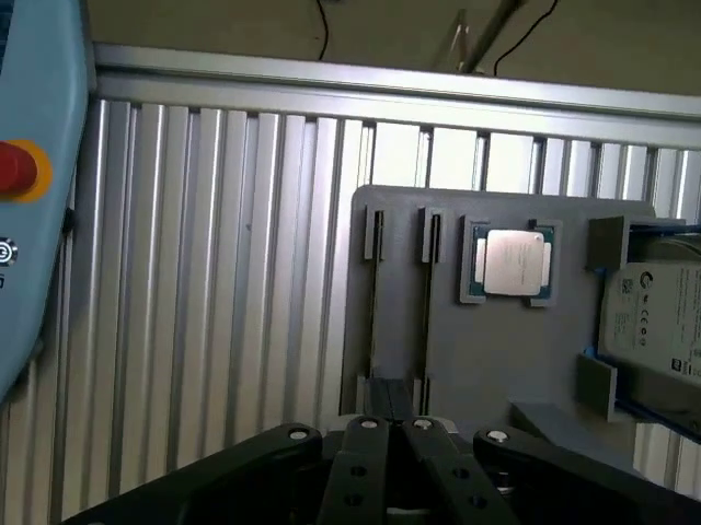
The scene depth at point x=689, y=127 is 300 mm.
Of point x=126, y=200 and point x=655, y=256, the more remote from the camera is point x=126, y=200.
The estimated distance from point x=439, y=345 to point x=259, y=144 is 185 mm.
Point x=439, y=345 has a depth from the camera of 294 mm.
Measured from the camera, point x=259, y=144 is 297 mm away.
The scene depth at point x=111, y=471 is 301 mm.
Point x=263, y=318 appears at a camera distance of 301 mm.
